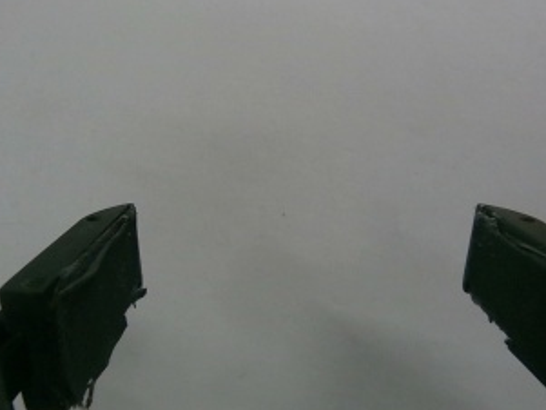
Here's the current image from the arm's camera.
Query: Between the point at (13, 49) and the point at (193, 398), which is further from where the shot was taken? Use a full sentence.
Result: From the camera's viewpoint, the farther of the point at (193, 398) and the point at (13, 49) is the point at (13, 49).
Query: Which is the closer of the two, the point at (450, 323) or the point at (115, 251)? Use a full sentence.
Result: Of the point at (450, 323) and the point at (115, 251), the shallower in depth is the point at (115, 251).
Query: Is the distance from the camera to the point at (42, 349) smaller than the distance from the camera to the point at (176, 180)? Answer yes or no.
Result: yes
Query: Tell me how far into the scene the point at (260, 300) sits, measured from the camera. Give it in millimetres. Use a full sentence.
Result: From the lens, the point at (260, 300) is about 136 millimeters away.
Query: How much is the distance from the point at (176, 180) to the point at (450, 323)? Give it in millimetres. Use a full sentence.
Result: The point at (176, 180) and the point at (450, 323) are 114 millimeters apart.
